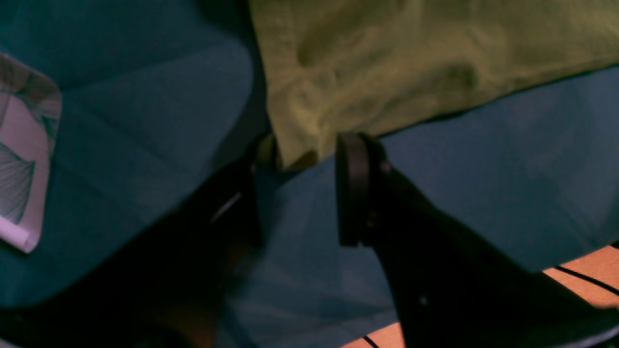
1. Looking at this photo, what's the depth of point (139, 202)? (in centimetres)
~15.1 centimetres
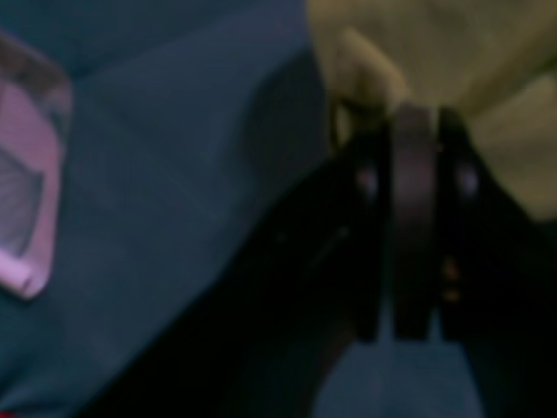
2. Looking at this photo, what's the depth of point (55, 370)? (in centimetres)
~26.9 centimetres
